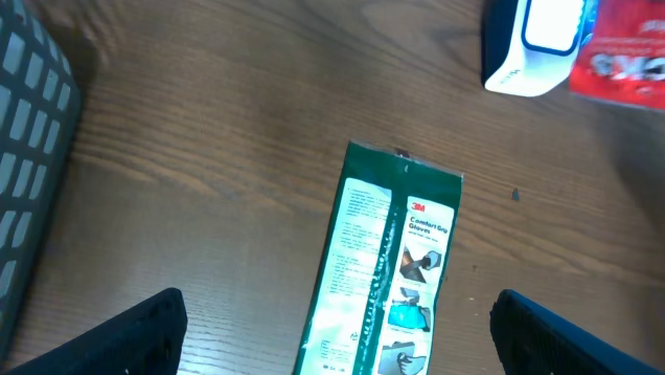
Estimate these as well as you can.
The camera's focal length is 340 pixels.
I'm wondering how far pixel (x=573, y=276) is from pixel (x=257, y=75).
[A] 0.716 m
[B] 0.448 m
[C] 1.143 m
B
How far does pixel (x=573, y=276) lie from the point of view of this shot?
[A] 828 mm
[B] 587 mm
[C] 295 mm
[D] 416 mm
D
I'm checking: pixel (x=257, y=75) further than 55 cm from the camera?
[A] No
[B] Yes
A
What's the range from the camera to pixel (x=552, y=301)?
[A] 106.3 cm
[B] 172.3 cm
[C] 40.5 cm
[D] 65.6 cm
C
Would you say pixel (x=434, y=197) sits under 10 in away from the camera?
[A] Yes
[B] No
B
